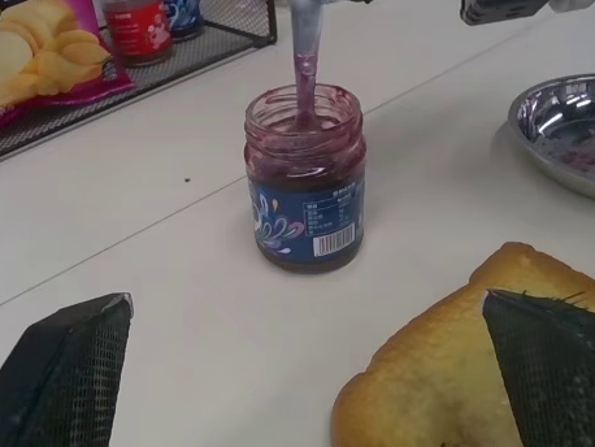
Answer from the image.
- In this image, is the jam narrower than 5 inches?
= Yes.
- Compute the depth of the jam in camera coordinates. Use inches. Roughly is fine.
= 9
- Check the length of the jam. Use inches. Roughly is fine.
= 3
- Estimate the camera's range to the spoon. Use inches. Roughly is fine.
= 9
